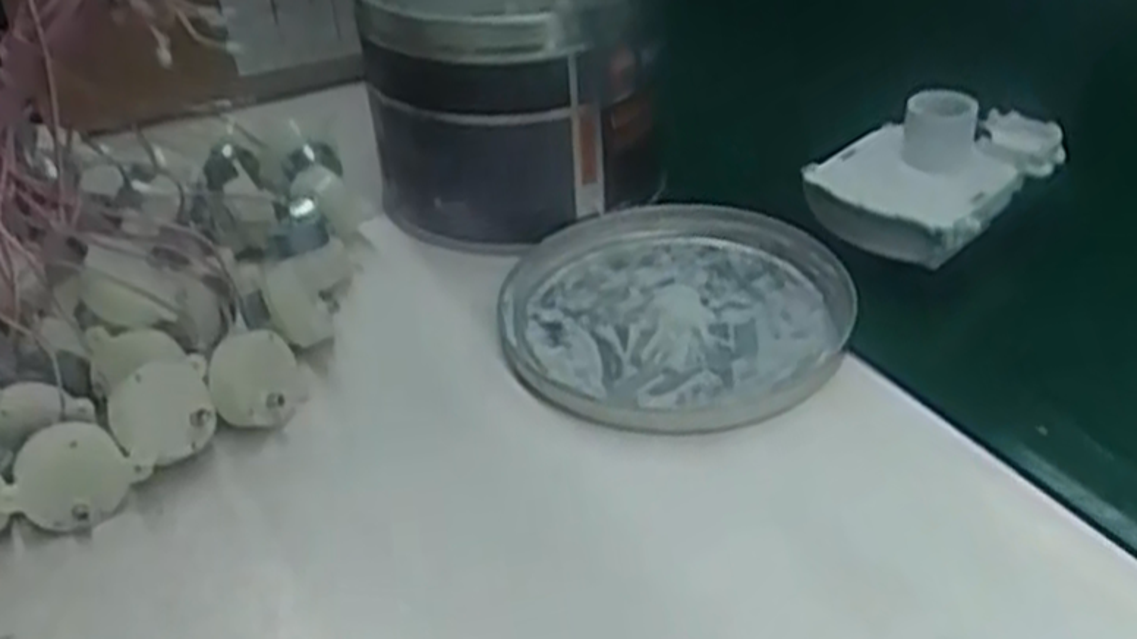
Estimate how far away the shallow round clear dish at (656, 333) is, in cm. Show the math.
Edges: (497, 313), (857, 313)
Physical size ≈ 13.8 cm
Apparent size = 857 - 497 = 360 px
Focal length ≈ 1170 px
Depth = focal length × physical size / apparent size = 1170 × 13.8 / 360 = 44.9 cm
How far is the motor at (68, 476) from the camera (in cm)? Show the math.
Edges: (0, 478), (146, 478)
Physical size ≈ 4.6 cm
Apparent size = 146 - 0 = 146 px
Depth = focal length × physical size / apparent size = 1170 × 4.6 / 146 = 36.9 cm
